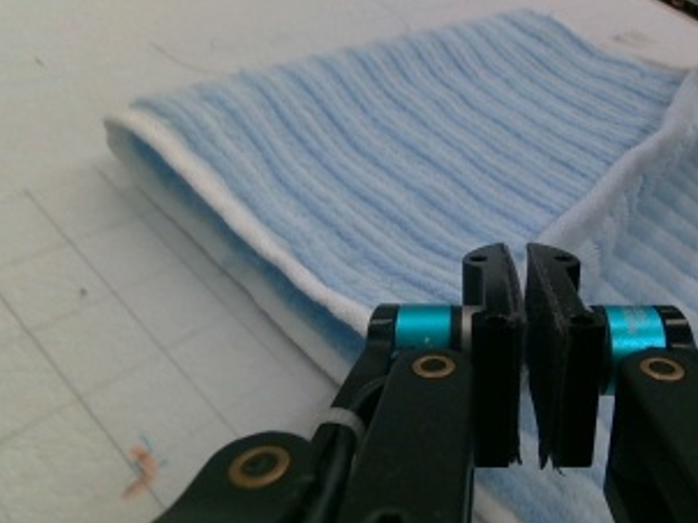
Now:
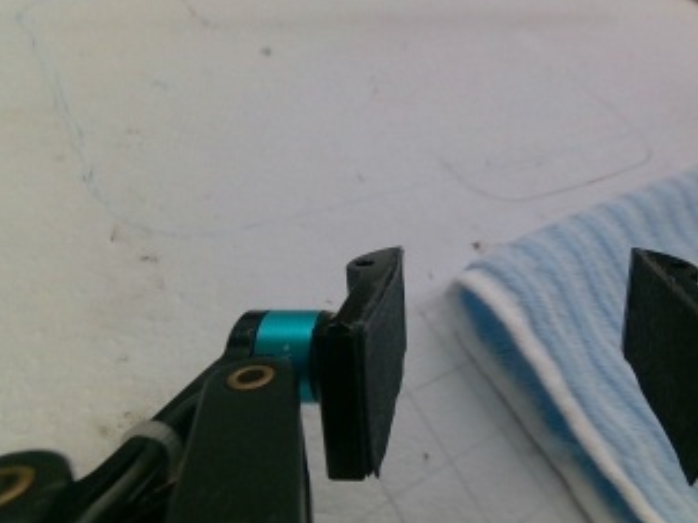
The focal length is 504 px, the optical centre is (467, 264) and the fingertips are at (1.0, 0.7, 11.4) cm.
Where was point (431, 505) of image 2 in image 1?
[82, 332]
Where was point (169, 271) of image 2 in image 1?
out of view
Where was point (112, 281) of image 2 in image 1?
out of view
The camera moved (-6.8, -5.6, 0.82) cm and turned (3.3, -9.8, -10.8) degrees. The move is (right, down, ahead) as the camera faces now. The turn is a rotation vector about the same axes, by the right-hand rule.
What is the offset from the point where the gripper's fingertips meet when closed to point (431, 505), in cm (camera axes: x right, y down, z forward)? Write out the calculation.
In image 1: (82, 332)
Lens distortion: small
Without the rotation = (82, 332) rotated by (-3.3, 9.8, 10.8) degrees = (194, 294)
Disparity in x = 194 − 431 = -237 px
Pixels from centre = 194 − 467 = -273 px
Depth = (focal length × move right − pixels from centre × move ahead) / disparity = (504 × (-6.8) − (-273) × 0.82) / (-237) = (-3427.2 − (-223.86)) / (-237) = -3203.34 / (-237) = 13.5 cm
Right of the camera = (x − centre x) × depth / focal length = (431 − 467) × 13.5 / 504 = -1.0 cm
Down from the camera = (y − centre y) × depth / focal length = (505 − 264) × 13.5 / 504 = 6.5 cm
Offset = (right, down, depth) − fingertips = (-1.0, 6.5, 13.5) − (1.0, 0.7, 11.4) = (-2.0, 5.8, 2.1) cm
Between the fingers? no
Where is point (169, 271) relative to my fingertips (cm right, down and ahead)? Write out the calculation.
In image 1: out of view, so can't triangulate
Estimated depth ≈ 15.7 cm
Right of the camera = (x − centre x) × depth / focal length = (169 − 467) × 15.7 / 504 = -9.3 cm
Down from the camera = (y − centre y) × depth / focal length = (271 − 264) × 15.7 / 504 = 0.2 cm
Offset = (right, down, depth) − fingertips = (-9.3, 0.2, 15.7) − (1.0, 0.7, 11.4) = (-10.3, -0.5, 4.3) cm
Between the fingers? no
